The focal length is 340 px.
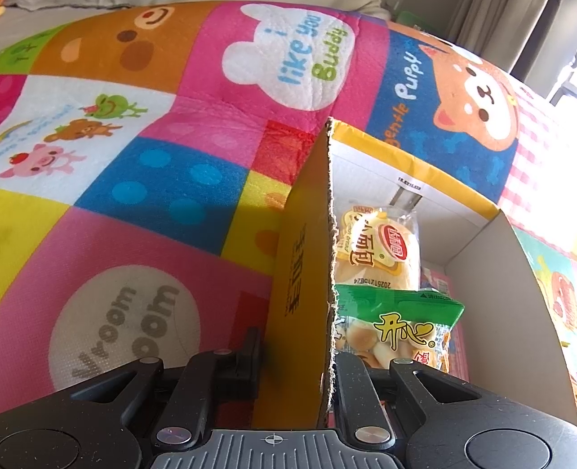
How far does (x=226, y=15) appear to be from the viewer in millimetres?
312

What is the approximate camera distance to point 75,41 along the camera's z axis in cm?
28.8

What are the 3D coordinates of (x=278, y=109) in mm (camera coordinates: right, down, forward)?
(-9, -130, 332)

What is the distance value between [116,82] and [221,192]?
0.201 m

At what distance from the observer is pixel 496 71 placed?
386 mm

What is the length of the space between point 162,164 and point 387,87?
0.815 ft

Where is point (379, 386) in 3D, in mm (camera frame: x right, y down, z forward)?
(26, 42, 85)

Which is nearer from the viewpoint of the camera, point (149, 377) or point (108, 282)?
point (149, 377)

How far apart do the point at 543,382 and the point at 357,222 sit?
0.153m

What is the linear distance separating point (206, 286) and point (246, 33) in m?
0.277

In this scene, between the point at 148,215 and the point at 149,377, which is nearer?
the point at 149,377

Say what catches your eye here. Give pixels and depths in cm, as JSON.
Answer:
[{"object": "green snack bag", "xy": [397, 324], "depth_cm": 14.2}, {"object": "bun packet", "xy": [379, 247], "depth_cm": 18.0}]

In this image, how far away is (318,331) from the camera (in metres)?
0.095

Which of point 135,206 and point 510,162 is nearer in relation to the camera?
point 135,206

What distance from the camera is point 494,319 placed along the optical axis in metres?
0.204

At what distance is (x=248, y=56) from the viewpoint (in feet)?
1.034

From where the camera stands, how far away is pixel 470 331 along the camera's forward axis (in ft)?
0.736

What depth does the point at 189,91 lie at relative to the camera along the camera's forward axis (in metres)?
0.317
